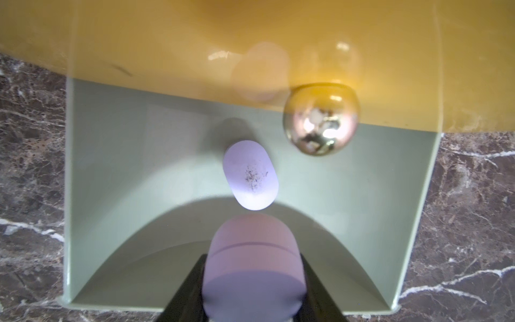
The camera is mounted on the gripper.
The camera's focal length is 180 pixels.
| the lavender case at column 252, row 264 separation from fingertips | 3 centimeters. |
